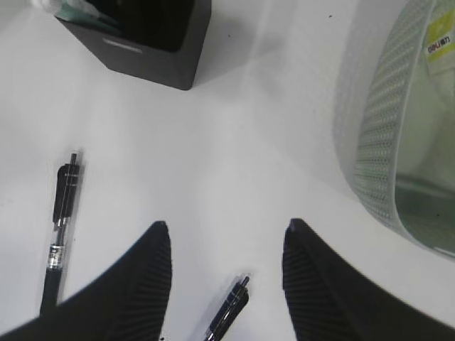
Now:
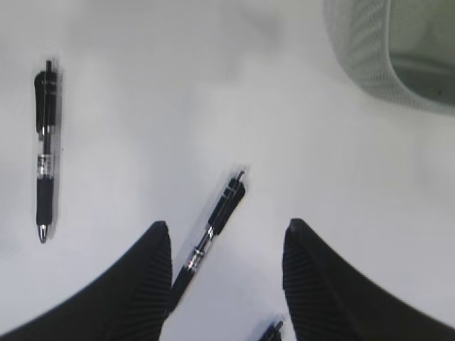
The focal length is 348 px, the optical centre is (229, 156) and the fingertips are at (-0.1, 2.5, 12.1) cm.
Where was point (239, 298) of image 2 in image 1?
out of view
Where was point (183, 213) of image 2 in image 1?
[185, 315]
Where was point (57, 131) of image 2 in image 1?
[72, 221]
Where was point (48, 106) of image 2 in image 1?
[67, 197]
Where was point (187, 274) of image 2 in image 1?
out of view
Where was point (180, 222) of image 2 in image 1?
[181, 325]
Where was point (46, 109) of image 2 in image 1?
[65, 200]
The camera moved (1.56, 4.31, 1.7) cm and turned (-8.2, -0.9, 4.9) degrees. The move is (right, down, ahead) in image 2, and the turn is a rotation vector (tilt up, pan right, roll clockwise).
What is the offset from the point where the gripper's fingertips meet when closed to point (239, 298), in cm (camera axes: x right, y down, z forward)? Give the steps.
In image 1: out of view, so can't triangulate
Estimated depth ≈ 29.5 cm
Right of the camera = (x - centre x) · depth / focal length = (239 - 229) · 29.5 / 348 = 0.8 cm
Down from the camera = (y - centre y) · depth / focal length = (298 - 156) · 29.5 / 348 = 12.0 cm
From the fingertips = (right, down, depth) - fingertips = (0.8, 12.0, 29.5) - (-0.1, 2.5, 12.1) = (0.9, 9.5, 17.4) cm
Between the fingers? no
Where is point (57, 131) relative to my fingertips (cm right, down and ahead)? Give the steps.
In image 1: (72, 221)
Lens distortion: small
Without the rotation = (72, 221) rotated by (8.2, 0.9, -4.9) degrees = (85, 183)
Parallax in y = 183 - 131 = 52 px
Pixels from centre = 183 - 156 = 27 px
Depth = (focal length · move down - pixels from centre · move ahead) / parallax = (348 · 4.31 - 27 · 1.7) / 52 = (1499.88 - 45.9) / 52 = 1453.98 / 52 = 28.0 cm
Right of the camera ≈ -13.6 cm
Down from the camera ≈ -2.1 cm
From the fingertips = (right, down, depth) - fingertips = (-13.6, -2.1, 28.0) - (-0.1, 2.5, 12.1) = (-13.5, -4.6, 15.9) cm
Between the fingers? no
